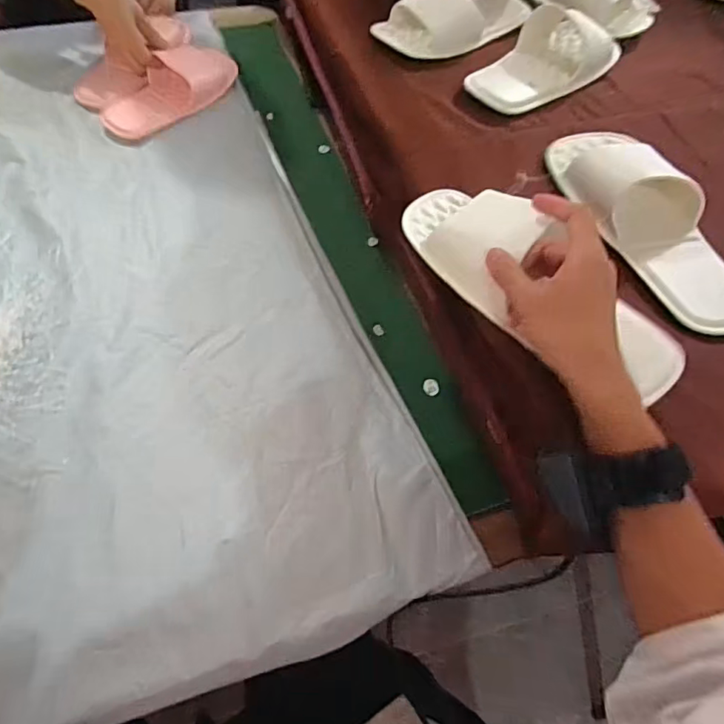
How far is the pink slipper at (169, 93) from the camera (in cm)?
73.3
